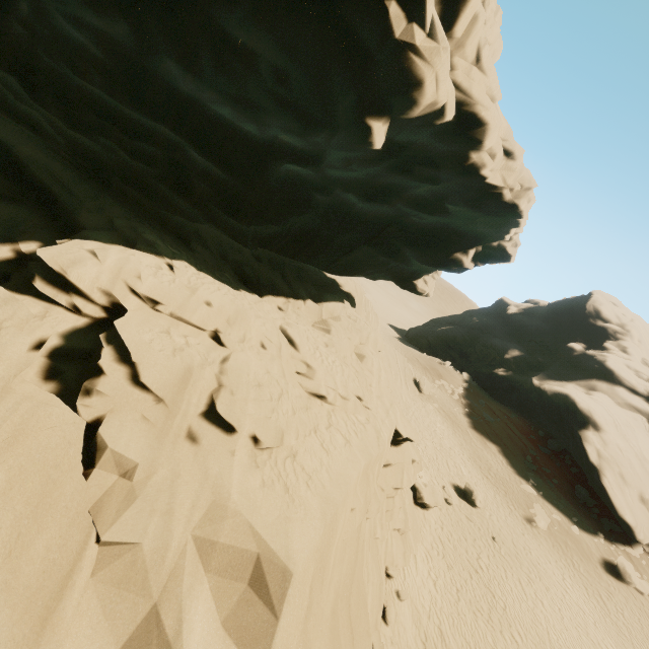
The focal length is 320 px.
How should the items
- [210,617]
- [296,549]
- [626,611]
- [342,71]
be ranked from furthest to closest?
1. [626,611]
2. [342,71]
3. [296,549]
4. [210,617]

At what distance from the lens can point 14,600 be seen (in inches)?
135

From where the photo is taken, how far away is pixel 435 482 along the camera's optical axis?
20.2 metres

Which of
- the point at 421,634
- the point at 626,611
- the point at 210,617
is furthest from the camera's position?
the point at 626,611

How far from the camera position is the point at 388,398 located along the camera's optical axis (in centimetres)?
1264

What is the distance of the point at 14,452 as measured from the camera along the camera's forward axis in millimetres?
3545

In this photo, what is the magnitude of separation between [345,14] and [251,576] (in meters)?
8.50

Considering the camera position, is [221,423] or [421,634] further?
[421,634]

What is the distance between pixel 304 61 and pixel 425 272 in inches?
532

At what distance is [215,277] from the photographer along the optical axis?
11.1m

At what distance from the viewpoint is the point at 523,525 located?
2178 centimetres

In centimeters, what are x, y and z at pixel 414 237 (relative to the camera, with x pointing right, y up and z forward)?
(381, 368, 1377)

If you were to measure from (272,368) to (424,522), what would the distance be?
13.0 meters

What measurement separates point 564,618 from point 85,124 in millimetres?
27972

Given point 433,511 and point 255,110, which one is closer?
point 255,110

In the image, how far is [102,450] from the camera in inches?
203

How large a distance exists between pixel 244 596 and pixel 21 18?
11.8 m

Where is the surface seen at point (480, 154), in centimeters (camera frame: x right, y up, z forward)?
(404, 440, 841)

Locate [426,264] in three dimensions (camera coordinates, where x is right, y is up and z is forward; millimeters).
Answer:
(4868, 2882, 15500)

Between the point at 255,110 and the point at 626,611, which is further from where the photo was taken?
the point at 626,611

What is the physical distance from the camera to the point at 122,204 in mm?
11289

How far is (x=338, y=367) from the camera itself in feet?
36.8

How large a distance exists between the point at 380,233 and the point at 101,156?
10351mm
